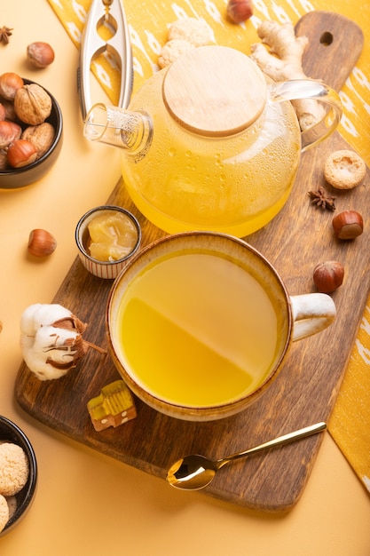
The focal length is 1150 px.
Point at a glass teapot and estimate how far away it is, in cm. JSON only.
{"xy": [212, 142], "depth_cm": 86.6}
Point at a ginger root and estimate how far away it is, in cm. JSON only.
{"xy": [286, 65], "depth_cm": 99.4}
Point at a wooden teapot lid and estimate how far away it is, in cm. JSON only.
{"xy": [215, 91], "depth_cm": 86.3}
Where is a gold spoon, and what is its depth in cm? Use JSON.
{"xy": [208, 469], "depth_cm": 88.4}
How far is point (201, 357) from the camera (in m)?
0.862
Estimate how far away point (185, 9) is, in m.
1.054
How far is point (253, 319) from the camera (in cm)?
86.9
